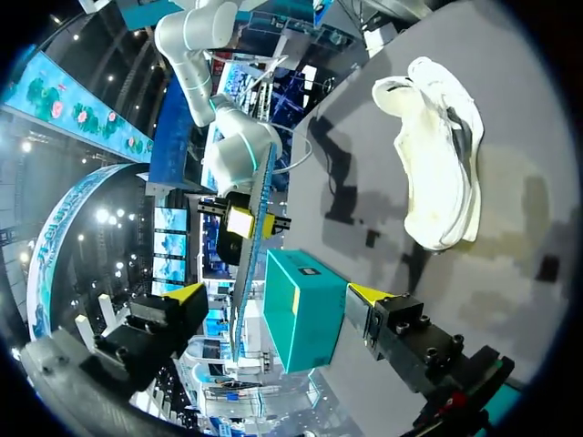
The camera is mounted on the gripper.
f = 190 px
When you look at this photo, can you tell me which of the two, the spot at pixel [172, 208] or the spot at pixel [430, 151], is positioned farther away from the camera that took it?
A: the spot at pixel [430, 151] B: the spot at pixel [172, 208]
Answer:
B: the spot at pixel [172, 208]
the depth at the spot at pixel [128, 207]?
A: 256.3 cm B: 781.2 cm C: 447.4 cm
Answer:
C: 447.4 cm
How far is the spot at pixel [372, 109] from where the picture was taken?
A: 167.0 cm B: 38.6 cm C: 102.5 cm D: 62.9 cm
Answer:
B: 38.6 cm
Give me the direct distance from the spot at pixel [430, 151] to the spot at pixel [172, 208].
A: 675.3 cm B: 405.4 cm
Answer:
A: 675.3 cm
